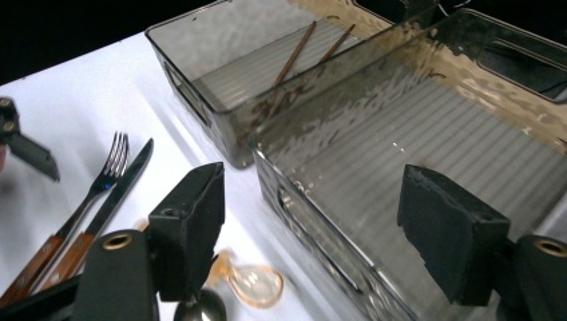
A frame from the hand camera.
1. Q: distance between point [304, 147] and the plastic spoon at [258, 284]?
4.6 inches
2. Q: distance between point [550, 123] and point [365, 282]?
9.9 inches
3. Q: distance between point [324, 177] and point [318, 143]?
1.2 inches
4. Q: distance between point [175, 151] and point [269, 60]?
6.5 inches
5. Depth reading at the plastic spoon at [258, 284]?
8.4 inches
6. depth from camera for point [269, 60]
14.4 inches
